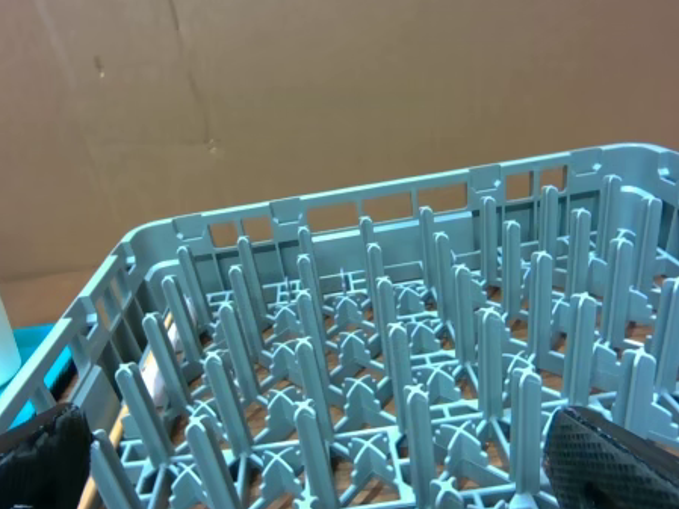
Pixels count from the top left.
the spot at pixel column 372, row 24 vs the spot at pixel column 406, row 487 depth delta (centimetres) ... 25.9
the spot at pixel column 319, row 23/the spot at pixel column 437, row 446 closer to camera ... spot at pixel column 437, row 446
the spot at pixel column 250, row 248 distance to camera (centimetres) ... 45.8
